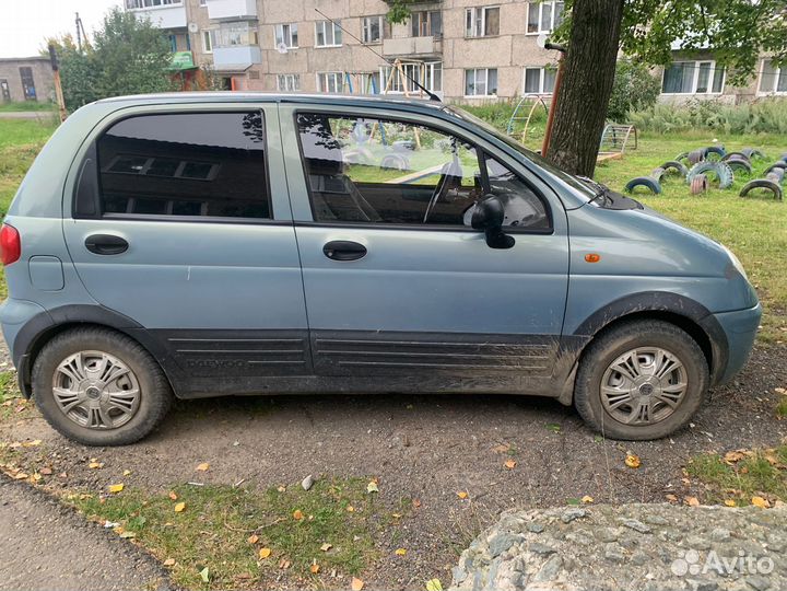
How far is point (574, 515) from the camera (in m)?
2.54
